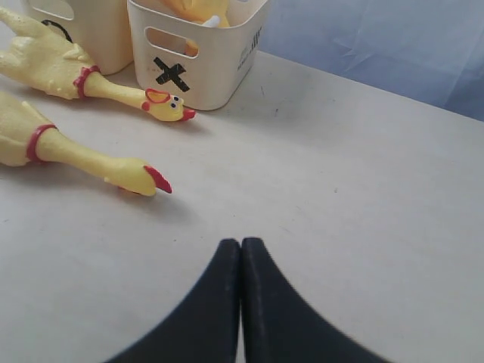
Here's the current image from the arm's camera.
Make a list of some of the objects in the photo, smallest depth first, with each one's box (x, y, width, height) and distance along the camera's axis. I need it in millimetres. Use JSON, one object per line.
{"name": "yellow rubber chicken", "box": [0, 92, 172, 104], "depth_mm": 421}
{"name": "yellow rubber chicken", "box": [0, 7, 196, 115], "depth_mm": 519}
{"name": "beige plastic basket", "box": [128, 0, 141, 110], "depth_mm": 537}
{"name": "beige plastic basket", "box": [21, 0, 112, 75], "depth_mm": 543}

